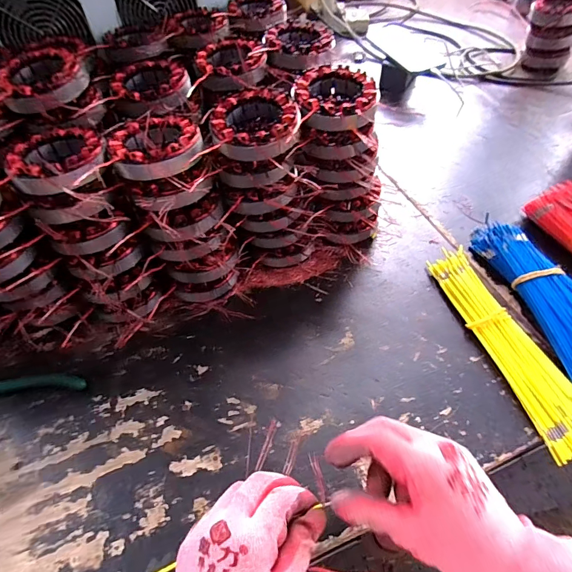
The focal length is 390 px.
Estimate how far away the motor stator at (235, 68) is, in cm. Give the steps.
Opposite edges: (194, 65), (267, 65)
Physical size ≈ 8.8 cm
Size in pixels = 267 - 194 = 73 px
Depth = focal length × physical size / size in pixels = 390 × 8.8 / 73 = 47.0 cm
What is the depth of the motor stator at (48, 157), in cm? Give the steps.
Opposite edges: (5, 170), (105, 141)
Physical size ≈ 9.7 cm
Size in pixels = √((105 - 5)² + (170 - 141)²) = 104 px
Depth = focal length × physical size / size in pixels = 390 × 9.7 / 104 = 36.4 cm
